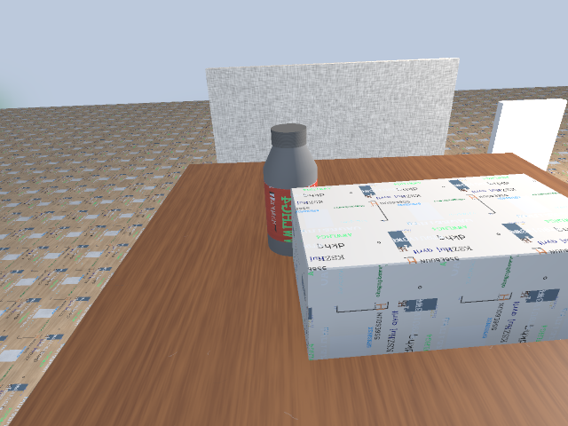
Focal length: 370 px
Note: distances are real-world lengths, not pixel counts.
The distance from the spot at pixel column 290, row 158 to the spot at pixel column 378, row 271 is 13.3 centimetres.
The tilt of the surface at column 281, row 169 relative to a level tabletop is 64°.
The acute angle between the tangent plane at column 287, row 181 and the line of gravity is 0°.
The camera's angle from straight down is 63°.
